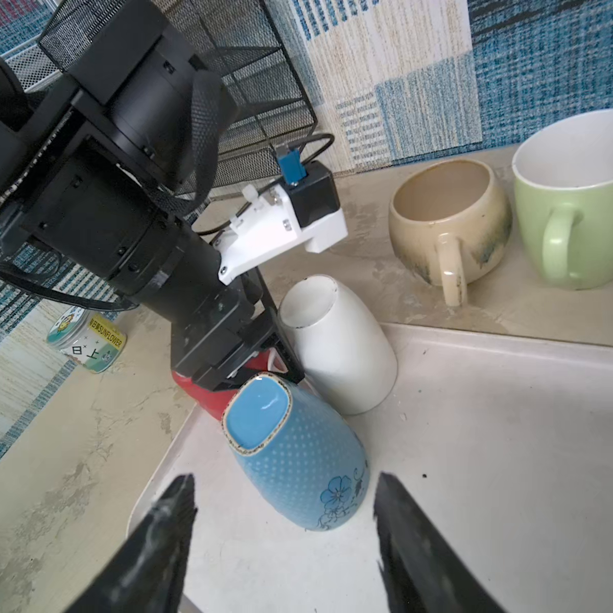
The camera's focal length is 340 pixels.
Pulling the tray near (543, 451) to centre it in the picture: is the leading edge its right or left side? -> left
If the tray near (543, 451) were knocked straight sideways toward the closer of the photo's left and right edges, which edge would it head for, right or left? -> right
